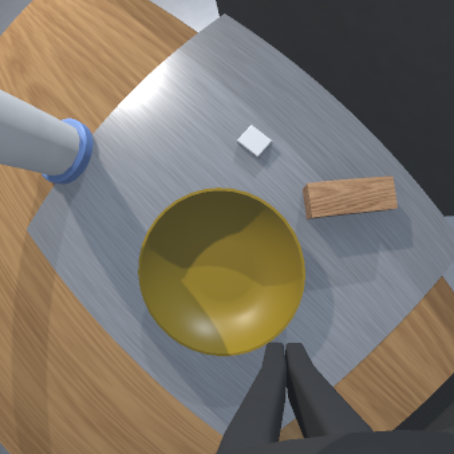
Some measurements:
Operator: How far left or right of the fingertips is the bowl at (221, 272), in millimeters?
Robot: left: 62
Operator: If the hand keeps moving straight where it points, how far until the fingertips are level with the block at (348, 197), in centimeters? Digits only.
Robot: 14.0
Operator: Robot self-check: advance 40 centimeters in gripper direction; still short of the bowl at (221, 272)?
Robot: No
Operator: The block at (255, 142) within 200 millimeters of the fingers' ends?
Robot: No
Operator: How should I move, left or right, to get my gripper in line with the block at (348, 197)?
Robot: right
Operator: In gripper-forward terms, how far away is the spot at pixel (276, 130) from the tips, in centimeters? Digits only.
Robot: 17.9
